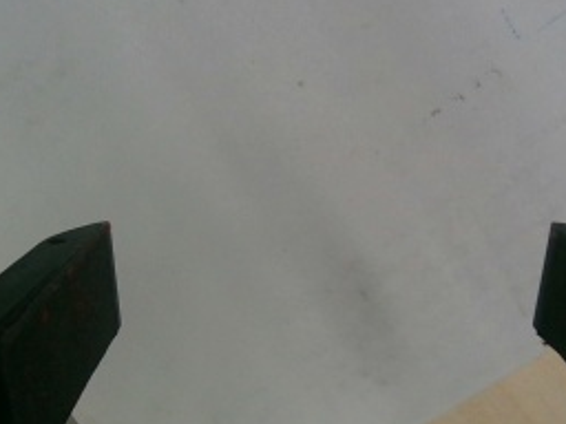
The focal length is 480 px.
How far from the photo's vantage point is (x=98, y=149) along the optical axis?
202mm

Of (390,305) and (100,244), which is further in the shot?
(390,305)

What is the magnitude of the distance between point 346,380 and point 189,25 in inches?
6.51

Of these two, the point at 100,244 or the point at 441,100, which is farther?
the point at 441,100

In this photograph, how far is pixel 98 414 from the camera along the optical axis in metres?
0.213

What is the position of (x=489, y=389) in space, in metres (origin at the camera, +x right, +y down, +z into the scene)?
(0.097, 0.083, 0.223)

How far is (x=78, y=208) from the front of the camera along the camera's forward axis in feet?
0.672

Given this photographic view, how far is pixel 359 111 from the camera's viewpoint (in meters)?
0.200

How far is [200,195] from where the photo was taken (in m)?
0.204

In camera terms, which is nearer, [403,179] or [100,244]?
[100,244]

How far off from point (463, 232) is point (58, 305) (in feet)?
0.564

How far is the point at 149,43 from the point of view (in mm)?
198

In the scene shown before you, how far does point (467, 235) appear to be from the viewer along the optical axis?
204 mm

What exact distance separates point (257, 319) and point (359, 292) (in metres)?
0.045

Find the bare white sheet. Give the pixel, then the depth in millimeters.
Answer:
(277, 118), 200 millimeters

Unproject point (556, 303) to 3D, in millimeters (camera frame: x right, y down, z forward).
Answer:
(53, 18, 92)

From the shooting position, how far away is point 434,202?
20.3cm

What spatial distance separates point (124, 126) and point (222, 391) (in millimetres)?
122
